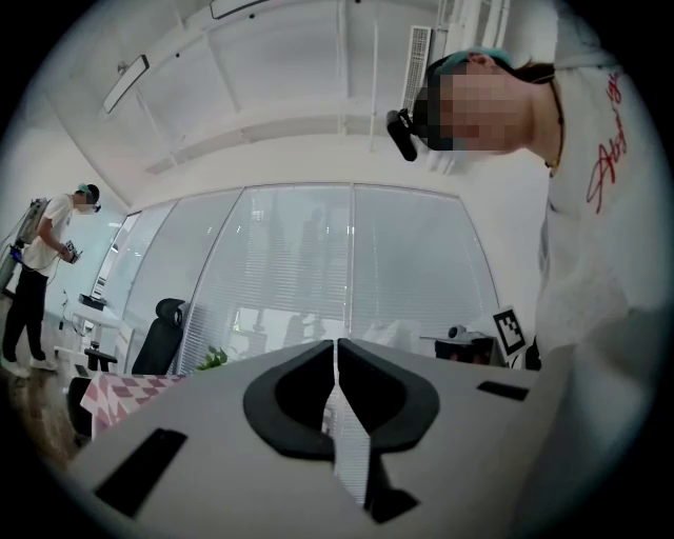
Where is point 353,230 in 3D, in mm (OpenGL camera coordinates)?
(126, 265, -1145)

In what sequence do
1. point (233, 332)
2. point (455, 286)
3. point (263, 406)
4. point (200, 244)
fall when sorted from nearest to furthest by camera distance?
point (263, 406), point (233, 332), point (455, 286), point (200, 244)

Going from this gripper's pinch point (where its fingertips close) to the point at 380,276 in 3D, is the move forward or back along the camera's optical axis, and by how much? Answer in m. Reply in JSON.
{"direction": "forward", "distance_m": 0.876}

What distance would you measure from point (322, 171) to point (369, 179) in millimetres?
475

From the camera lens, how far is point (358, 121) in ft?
5.387

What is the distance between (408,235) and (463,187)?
1.099m

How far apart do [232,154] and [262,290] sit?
2287mm

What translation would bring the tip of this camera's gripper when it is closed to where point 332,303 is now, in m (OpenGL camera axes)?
(-0.031, -0.170, -0.807)

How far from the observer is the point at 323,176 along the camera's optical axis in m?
1.424

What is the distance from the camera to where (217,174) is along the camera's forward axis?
1610 millimetres

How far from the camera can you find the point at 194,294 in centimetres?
93.8

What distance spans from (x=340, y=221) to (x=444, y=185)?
48.24 inches

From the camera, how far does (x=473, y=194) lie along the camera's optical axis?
4.361 feet

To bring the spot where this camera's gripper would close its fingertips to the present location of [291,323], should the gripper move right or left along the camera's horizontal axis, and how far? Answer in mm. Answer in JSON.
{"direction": "left", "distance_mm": 269}

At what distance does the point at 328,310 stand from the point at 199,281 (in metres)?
1.004

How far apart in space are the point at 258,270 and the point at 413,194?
1463mm

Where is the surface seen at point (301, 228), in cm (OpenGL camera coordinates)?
(-25.9, 27.8, -116.0)

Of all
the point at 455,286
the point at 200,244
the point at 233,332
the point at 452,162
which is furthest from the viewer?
the point at 452,162

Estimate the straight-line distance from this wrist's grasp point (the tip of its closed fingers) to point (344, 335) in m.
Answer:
0.798

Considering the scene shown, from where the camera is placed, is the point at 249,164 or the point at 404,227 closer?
the point at 404,227

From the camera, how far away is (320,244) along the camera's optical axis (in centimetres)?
109.5

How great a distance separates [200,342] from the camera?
0.803 m

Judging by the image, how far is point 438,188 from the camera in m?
1.341

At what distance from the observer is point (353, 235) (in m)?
1.125

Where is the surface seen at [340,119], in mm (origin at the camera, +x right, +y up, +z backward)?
(54, 1780, -1518)

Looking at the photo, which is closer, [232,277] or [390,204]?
[232,277]

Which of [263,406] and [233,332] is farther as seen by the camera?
[233,332]
